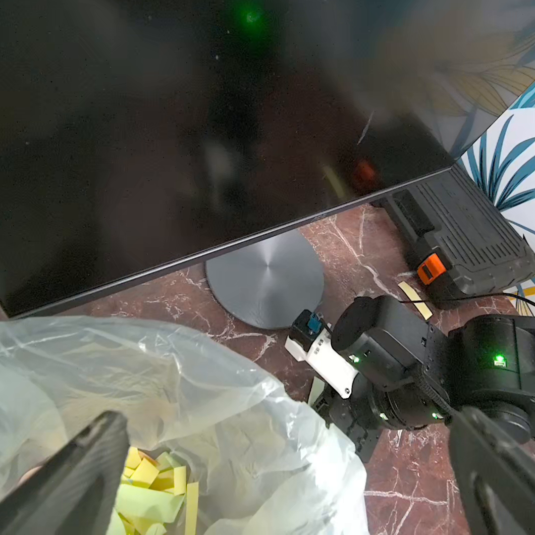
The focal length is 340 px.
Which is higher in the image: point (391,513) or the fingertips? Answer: the fingertips
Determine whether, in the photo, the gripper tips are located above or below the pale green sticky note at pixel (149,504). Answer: above
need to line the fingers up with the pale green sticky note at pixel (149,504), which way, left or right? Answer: left
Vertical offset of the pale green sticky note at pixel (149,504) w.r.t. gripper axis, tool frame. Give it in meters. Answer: 0.247 m down
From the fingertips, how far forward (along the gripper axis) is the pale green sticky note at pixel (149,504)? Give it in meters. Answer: 0.102 m
